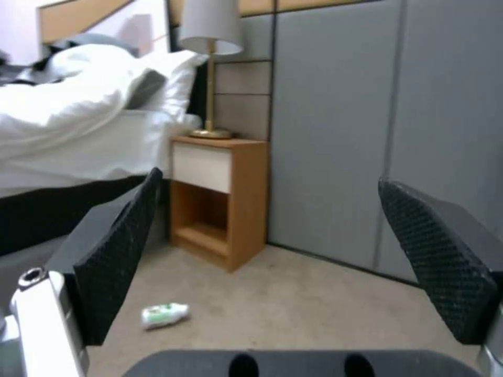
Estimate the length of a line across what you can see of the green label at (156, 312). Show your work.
Actual span ≈ 6.5 cm
Edges: (147, 314), (169, 311)
Span in pixels = √((169 - 147)² + (314 - 311)²) = 22 px
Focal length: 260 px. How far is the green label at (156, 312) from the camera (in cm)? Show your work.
Distance = focal length · actual span / span in pixels = 260 · 6.5 / 22 = 76.8 cm
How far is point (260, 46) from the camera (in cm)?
128.0
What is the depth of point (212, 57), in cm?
122.8
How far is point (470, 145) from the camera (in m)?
0.944
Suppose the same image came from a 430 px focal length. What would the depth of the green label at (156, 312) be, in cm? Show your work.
Distance = focal length · actual span / span in pixels = 430 · 6.5 / 22 = 127.0 cm
